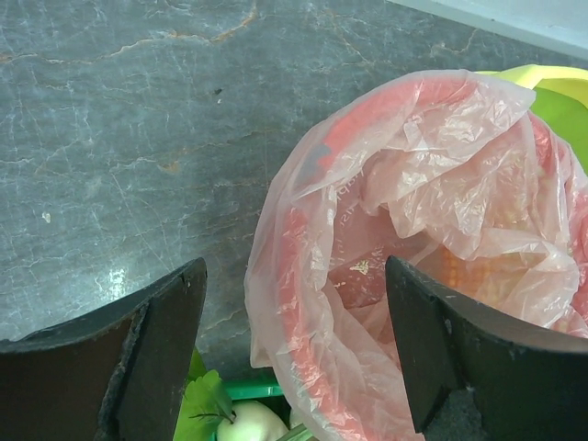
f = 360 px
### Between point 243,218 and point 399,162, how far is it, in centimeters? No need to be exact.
About 20cm.

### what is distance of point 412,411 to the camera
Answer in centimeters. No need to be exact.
It's about 11cm away.

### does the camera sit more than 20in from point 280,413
no

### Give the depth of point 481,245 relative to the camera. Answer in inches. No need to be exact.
Roughly 11in from the viewpoint.

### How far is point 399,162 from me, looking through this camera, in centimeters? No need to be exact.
Roughly 26cm from the viewpoint.

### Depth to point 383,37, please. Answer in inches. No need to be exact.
Point 383,37 sits about 19in away.

